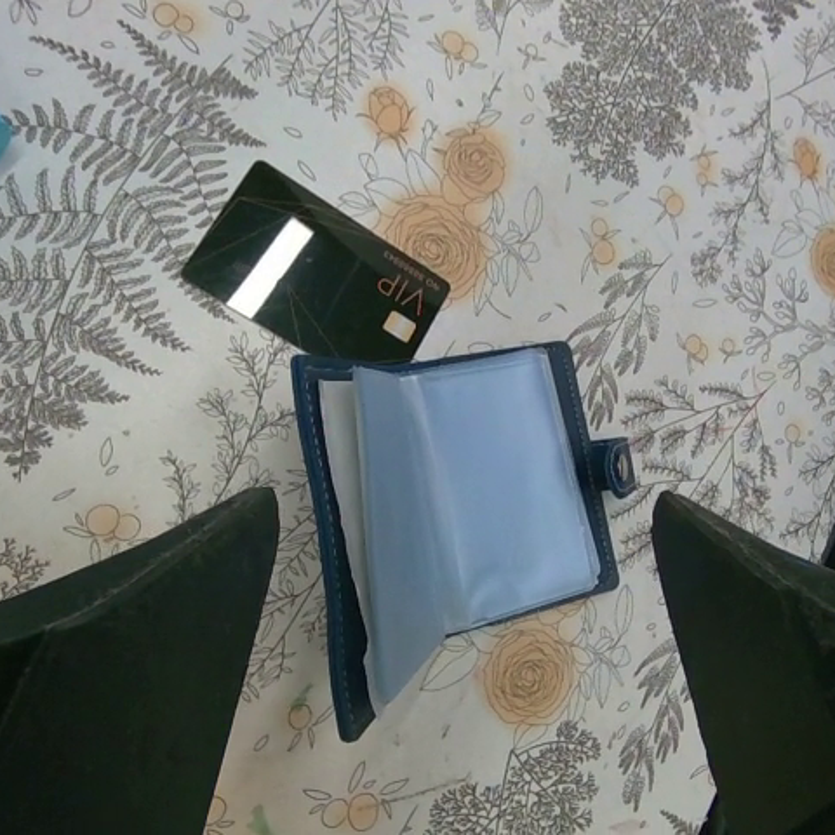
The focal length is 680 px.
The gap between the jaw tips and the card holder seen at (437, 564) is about 4.0 inches.
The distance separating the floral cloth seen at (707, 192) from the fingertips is 9.6 inches.
